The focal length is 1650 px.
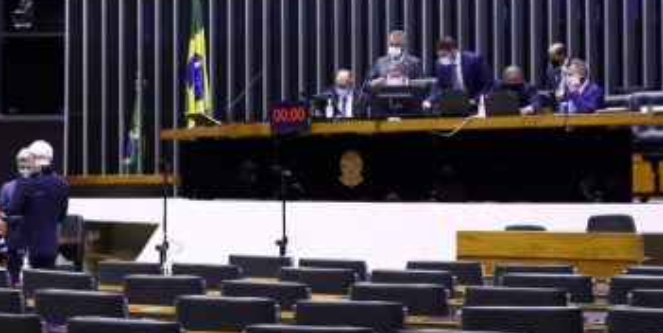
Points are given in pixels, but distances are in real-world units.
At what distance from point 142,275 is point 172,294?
0.37 metres

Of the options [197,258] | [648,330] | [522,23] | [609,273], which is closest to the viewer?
[648,330]

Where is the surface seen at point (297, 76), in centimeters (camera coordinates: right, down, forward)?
(-38, -101, 1870)

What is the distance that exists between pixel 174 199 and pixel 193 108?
2.55m

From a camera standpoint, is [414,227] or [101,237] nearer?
[414,227]

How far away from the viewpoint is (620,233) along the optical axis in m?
10.8

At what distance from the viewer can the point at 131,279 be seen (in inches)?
319

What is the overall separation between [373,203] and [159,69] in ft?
23.5

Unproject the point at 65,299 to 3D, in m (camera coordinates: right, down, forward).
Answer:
(-1.12, 0.56, 6.93)

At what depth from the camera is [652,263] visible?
1136 centimetres

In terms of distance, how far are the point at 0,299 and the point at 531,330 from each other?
2270mm

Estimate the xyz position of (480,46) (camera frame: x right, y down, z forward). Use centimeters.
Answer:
(158, -127, 1769)

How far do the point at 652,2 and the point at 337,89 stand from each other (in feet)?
13.9

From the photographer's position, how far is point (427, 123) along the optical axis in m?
12.5

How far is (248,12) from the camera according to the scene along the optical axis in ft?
62.2

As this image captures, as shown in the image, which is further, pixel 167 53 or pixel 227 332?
pixel 167 53

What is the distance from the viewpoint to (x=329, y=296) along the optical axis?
820 centimetres

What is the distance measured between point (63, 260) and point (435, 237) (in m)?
3.86

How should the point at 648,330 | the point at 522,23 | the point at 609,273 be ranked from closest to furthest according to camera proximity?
the point at 648,330 < the point at 609,273 < the point at 522,23

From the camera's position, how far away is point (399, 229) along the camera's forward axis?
484 inches

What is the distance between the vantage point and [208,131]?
45.2ft

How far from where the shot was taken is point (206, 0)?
1930cm
